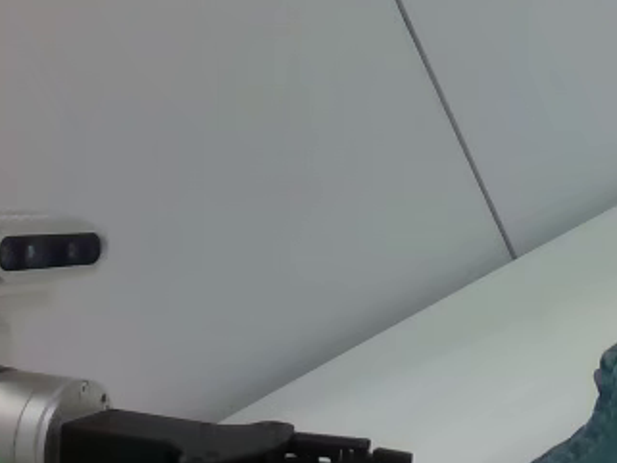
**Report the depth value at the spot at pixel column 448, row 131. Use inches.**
34.9 inches from the camera.

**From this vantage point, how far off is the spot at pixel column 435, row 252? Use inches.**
That's 35.3 inches.

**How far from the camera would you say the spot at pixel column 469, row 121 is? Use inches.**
About 35.0 inches from the camera.

